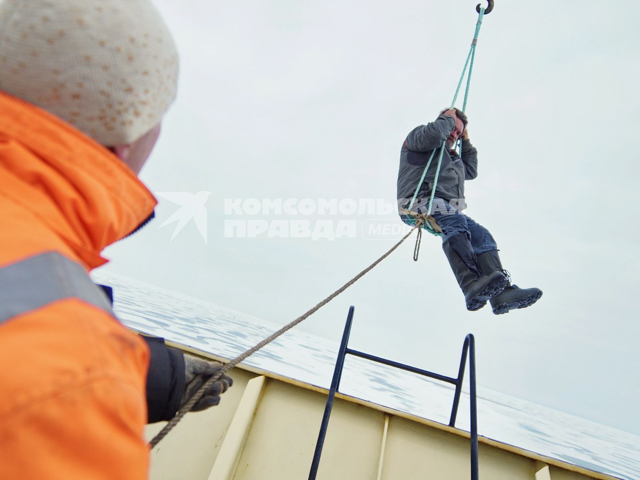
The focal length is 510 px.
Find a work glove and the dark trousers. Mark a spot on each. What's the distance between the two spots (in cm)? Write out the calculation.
Work glove: at (200, 378), depth ≈ 107.9 cm
Dark trousers: at (460, 226), depth ≈ 269.6 cm
Difference in the image plane ≈ 107.8 cm
Depth difference = 269.6 − 107.9 = 161.7 cm
Straight-line distance = √(difference in the image plane² + depth difference²) = √(107.8² + 161.7²) = 194.3 cm
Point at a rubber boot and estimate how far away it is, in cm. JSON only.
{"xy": [471, 273], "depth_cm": 261.3}
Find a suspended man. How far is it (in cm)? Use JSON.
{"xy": [449, 208], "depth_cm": 280.7}
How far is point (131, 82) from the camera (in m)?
0.837
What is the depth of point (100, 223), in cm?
79.2
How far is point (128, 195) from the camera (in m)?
0.837
